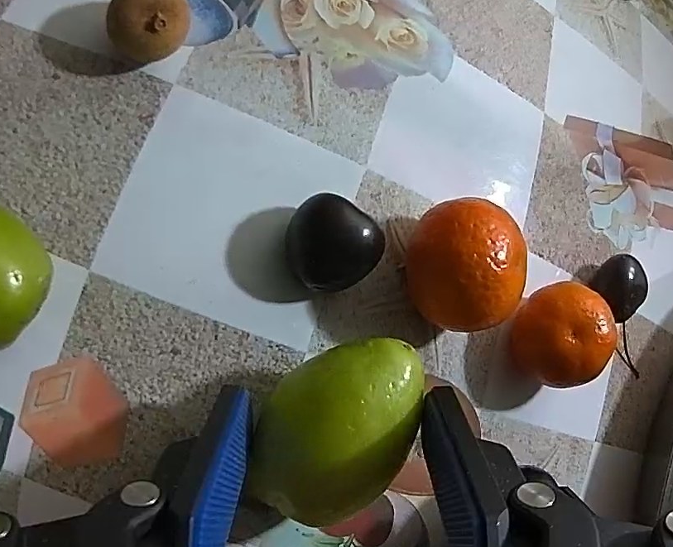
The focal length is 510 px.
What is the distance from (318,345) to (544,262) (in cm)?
9.5

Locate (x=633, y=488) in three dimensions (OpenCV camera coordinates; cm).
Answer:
(13.9, 10.1, 19.3)

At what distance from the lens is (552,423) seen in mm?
177

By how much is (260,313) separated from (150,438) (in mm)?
47

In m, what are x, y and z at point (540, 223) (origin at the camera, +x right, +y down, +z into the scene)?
(0.078, -0.019, 0.184)

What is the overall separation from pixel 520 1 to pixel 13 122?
209mm

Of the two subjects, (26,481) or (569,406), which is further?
(569,406)

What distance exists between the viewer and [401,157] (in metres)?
0.165

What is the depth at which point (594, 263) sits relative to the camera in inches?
7.63

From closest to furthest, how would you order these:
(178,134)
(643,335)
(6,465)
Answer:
(6,465) → (178,134) → (643,335)

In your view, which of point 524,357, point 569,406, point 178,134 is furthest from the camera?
point 569,406

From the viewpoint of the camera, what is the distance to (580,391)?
184 millimetres

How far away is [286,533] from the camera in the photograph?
0.136 metres

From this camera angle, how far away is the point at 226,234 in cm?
14.2

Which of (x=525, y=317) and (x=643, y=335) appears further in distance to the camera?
(x=643, y=335)

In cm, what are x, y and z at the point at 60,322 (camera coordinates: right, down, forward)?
(-7.4, 1.3, 12.2)

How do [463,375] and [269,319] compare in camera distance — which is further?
[463,375]

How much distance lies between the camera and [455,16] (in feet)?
0.596

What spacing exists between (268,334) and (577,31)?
0.669ft

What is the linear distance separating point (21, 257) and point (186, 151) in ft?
0.195

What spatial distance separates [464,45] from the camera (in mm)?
181

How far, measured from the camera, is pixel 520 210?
18.1cm

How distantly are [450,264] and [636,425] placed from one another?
14.4cm
